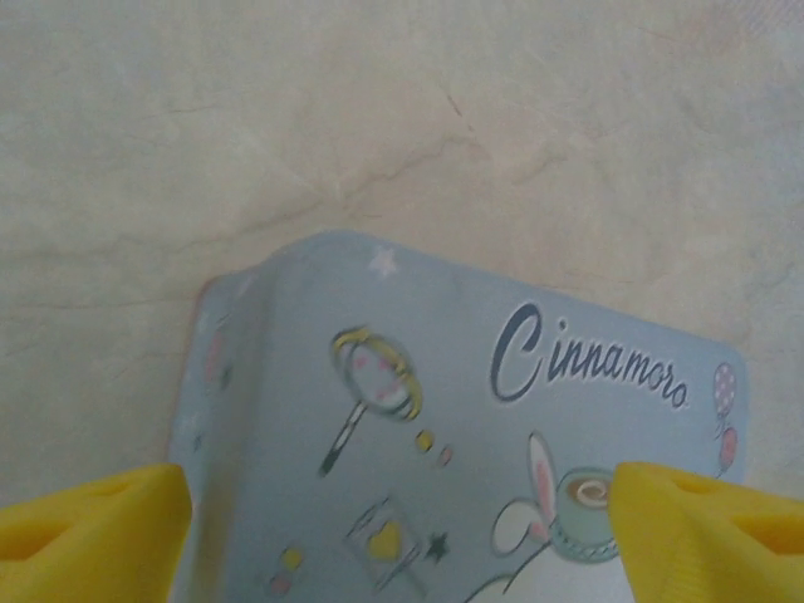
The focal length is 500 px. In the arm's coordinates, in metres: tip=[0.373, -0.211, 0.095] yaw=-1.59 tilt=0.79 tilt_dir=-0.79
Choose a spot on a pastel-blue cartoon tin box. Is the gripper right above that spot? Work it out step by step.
Pastel-blue cartoon tin box: at (406, 423)
Where the gripper would land: (399, 489)
Offset right in the image ≈ 0.001 m
Offset up in the image ≈ 0.012 m
Image right, in the arm's axes = (cos(yaw), sin(yaw)) = (cos(-1.59), sin(-1.59)) = (-0.019, -1.000)
Image up, in the arm's axes = (-sin(yaw), cos(yaw)) = (1.000, -0.019)
Move = offset right × image right + offset up × image up = 0.001 × (-0.019, -1.000) + 0.012 × (1.000, -0.019) = (0.012, -0.001) m
New position = tip + move = (0.373, -0.211) + (0.012, -0.001) = (0.385, -0.212) m
Length of the move = √(0.012² + (-0.001)²) = 0.012 m
Lined up (within 0.02 m)? 0.012 < 0.02, so yes
